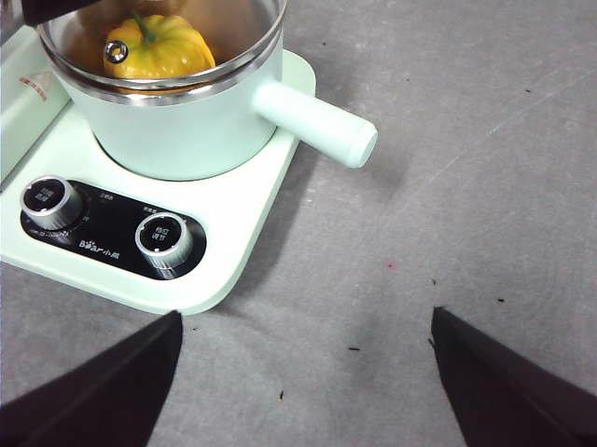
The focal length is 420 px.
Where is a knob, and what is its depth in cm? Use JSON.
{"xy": [50, 202], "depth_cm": 28.1}
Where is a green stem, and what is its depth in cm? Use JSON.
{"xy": [150, 36], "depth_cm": 31.4}
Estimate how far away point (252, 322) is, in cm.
32.4
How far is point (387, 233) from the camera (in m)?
0.364
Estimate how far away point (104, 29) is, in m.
0.319
